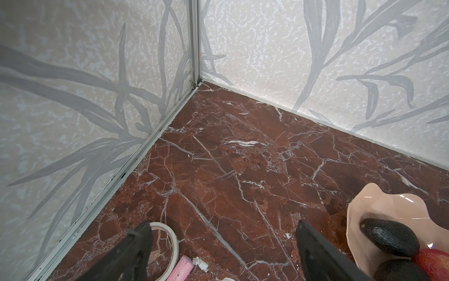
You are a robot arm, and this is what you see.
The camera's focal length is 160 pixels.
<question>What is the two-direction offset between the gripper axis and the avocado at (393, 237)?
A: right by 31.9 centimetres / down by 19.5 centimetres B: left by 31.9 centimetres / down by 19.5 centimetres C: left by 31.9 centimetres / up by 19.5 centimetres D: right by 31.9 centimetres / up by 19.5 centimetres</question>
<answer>A</answer>
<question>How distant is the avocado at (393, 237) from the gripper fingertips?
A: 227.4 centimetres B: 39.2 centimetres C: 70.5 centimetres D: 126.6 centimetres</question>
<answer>B</answer>
